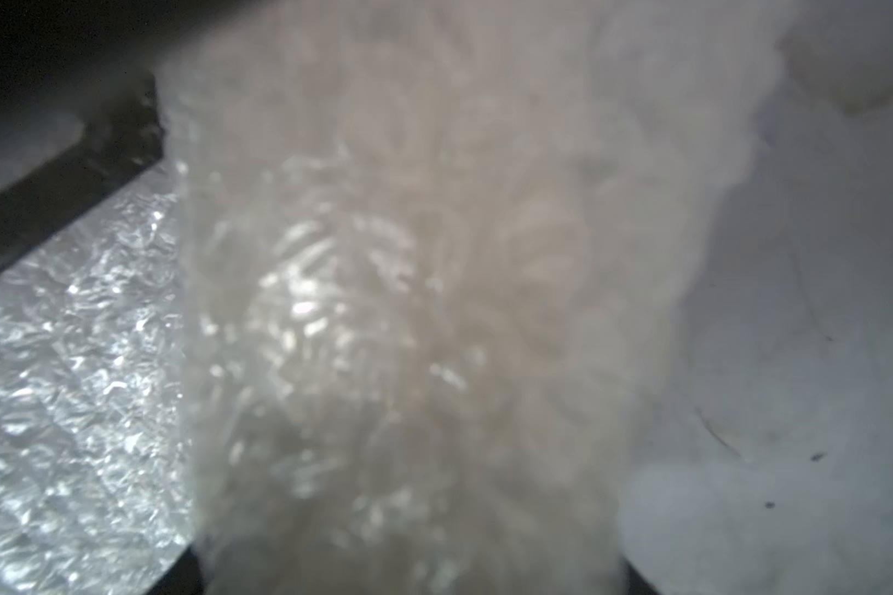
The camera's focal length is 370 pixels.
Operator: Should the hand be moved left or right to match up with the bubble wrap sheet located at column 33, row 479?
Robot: left
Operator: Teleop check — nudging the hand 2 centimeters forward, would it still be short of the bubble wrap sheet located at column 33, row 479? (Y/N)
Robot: N
